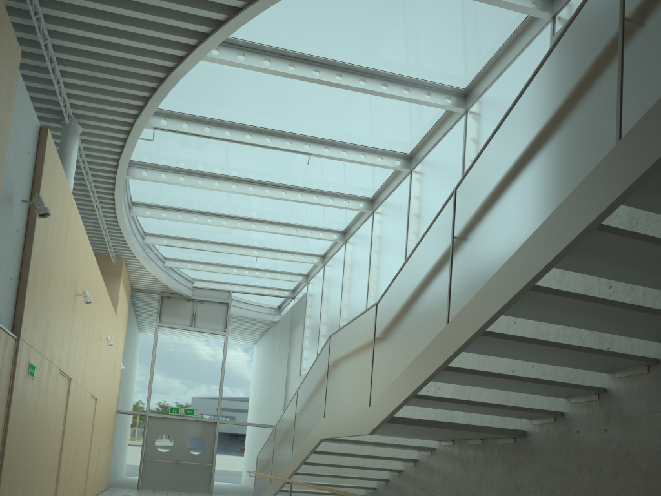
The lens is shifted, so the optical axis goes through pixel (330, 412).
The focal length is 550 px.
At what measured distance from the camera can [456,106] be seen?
23.5 feet

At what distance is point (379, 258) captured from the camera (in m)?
9.90

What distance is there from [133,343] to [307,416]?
1002 cm

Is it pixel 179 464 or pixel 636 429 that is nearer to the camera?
pixel 636 429

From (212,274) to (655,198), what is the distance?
1420 cm

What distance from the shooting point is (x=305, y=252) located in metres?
13.6

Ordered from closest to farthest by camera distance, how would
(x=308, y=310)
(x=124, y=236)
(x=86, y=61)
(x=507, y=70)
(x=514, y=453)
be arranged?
(x=514, y=453) → (x=86, y=61) → (x=507, y=70) → (x=124, y=236) → (x=308, y=310)

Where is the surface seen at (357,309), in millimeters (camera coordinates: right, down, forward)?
(531, -2030, 10861)

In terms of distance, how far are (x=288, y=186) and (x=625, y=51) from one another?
27.0 ft

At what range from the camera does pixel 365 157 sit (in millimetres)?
8668

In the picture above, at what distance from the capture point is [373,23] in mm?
6022

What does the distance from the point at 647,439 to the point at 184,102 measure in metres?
7.11

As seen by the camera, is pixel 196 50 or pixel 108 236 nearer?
pixel 196 50

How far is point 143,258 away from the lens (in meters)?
12.7

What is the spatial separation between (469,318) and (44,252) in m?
4.50

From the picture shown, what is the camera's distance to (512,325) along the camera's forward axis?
5.70 meters

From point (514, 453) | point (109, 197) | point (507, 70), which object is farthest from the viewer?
point (109, 197)

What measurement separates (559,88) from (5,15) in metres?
3.79

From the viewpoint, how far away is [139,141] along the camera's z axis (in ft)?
28.0

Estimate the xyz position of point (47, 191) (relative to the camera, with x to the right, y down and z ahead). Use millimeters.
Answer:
(-2829, -2205, 5482)

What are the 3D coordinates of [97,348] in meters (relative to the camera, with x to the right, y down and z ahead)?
(-4.31, -1.18, 10.17)

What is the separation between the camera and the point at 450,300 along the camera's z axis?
12.4 feet

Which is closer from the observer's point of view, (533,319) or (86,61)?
(533,319)
